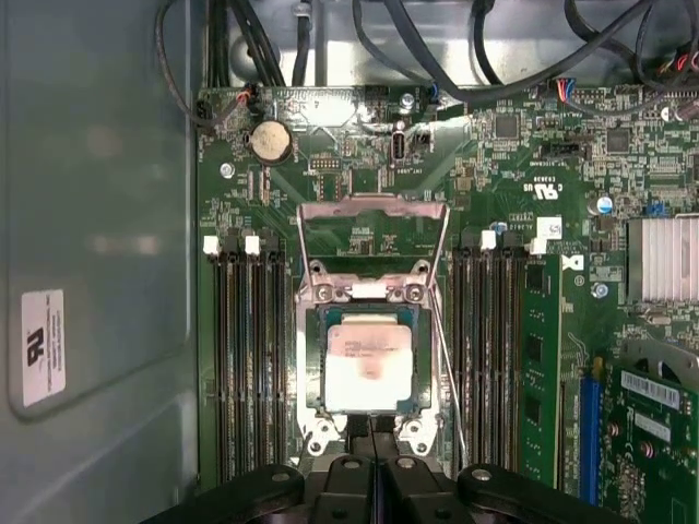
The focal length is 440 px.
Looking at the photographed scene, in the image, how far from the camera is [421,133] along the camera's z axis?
0.225 m

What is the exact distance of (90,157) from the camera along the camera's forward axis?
0.462 feet

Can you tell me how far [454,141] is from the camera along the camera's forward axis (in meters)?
0.226

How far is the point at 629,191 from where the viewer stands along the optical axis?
224mm

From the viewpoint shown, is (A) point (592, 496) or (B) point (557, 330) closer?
(B) point (557, 330)

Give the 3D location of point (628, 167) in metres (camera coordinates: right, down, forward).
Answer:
(0.147, -0.052, 0.224)

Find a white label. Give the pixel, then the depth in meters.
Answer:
(40, 346), 0.119 meters

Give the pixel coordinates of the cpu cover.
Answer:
(370, 204)

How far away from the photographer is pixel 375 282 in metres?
0.222

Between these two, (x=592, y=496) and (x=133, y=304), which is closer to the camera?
(x=133, y=304)

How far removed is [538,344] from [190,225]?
182 mm

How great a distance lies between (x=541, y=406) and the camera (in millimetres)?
203

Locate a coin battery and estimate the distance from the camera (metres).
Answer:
(270,140), 0.221 metres

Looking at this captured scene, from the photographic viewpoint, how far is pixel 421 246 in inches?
8.92

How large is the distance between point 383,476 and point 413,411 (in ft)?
0.367

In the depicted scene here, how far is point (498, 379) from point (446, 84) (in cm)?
14.9

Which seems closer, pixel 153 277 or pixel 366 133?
pixel 153 277

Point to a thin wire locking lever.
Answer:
[450, 377]

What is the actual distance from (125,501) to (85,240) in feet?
0.336

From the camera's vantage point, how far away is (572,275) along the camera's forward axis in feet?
0.739

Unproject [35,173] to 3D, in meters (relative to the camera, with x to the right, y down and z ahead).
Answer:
(-0.085, -0.026, 0.117)
